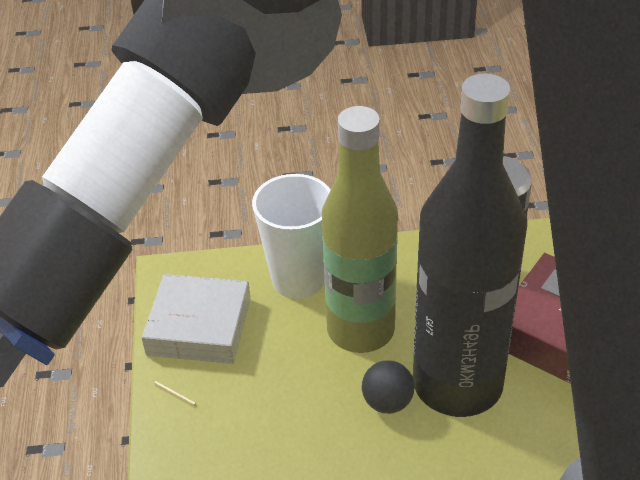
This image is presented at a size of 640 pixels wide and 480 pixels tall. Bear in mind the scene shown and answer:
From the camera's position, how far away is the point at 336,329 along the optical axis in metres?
0.88

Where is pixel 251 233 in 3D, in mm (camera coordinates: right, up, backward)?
(-134, 13, -2027)

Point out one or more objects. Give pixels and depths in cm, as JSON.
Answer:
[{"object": "cup", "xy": [297, 243], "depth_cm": 87.7}, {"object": "box", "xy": [197, 319], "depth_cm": 89.2}]

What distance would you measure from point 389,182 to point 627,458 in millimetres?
1627

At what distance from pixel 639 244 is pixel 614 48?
0.09m

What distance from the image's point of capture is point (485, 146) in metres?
0.67

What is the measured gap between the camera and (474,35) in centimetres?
247.9

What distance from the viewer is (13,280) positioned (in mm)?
443

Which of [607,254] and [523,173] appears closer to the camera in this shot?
[607,254]

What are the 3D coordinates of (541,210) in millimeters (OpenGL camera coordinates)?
(436, 58, -2044)

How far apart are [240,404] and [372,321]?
12.9 centimetres

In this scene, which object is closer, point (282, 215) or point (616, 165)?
point (616, 165)

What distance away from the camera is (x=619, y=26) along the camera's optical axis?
325 mm

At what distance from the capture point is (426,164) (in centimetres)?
215.3

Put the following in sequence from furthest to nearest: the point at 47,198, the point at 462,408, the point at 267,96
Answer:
the point at 267,96
the point at 462,408
the point at 47,198

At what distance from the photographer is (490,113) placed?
65.2 centimetres

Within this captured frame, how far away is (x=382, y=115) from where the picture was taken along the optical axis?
2.27 meters

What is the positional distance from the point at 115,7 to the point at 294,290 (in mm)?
1874
